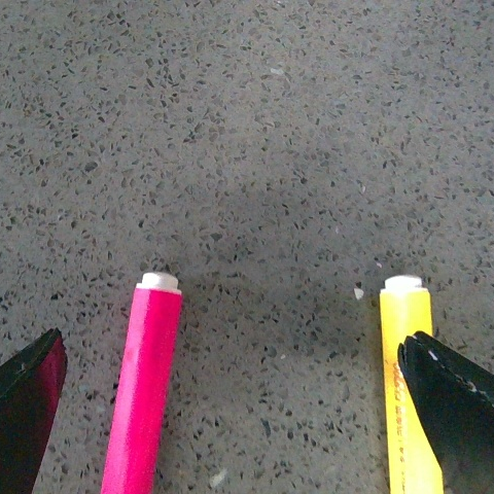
Right now, the pink pen at pixel [157, 297] is 0.035 m from the gripper tips.
